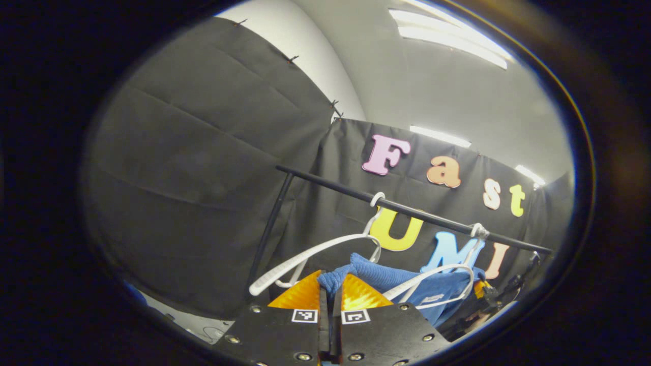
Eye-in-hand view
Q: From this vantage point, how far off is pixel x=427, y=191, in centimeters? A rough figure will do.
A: 89 cm
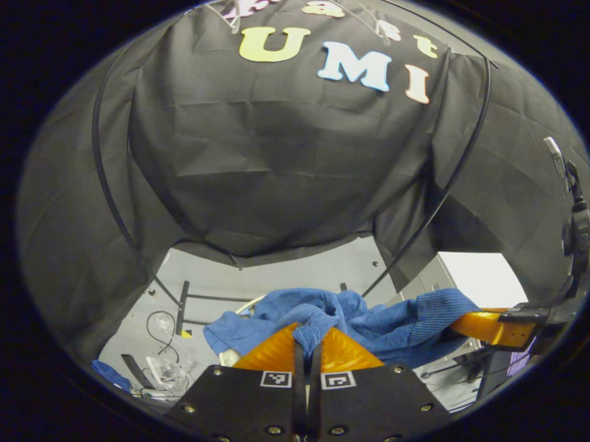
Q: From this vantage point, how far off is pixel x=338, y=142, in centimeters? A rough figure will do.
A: 83 cm
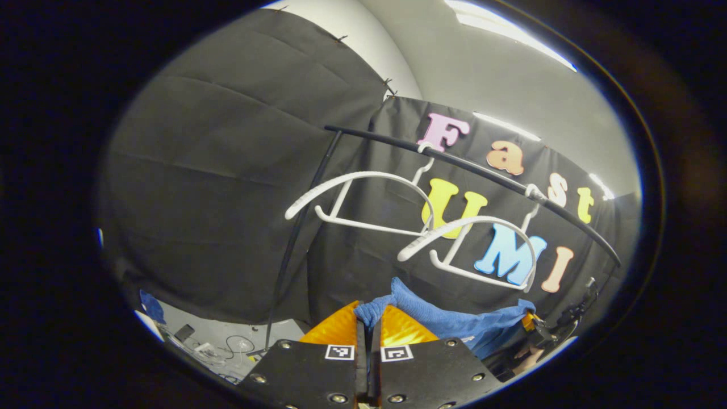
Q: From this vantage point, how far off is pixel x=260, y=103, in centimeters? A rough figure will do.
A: 55 cm
